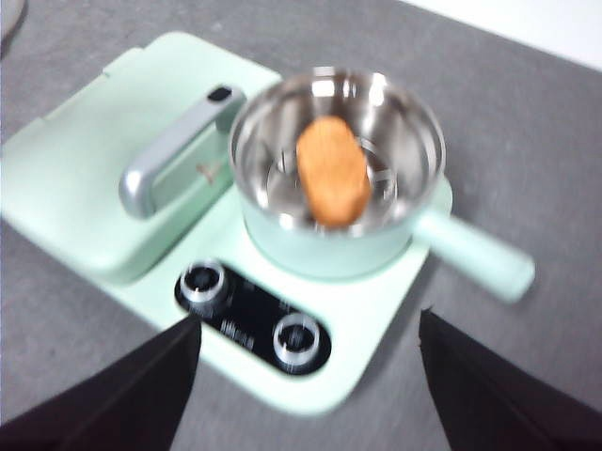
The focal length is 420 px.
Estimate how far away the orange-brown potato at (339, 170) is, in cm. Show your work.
Physical span ≈ 4.9 cm
Opposite edges: (299, 177), (367, 166)
Apparent span = √((367 − 299)² + (177 − 166)²) = 69 px
Depth = focal length × physical span / apparent span = 420 × 4.9 / 69 = 29.8 cm
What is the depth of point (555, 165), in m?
0.477
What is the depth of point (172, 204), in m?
0.341
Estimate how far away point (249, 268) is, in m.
0.349
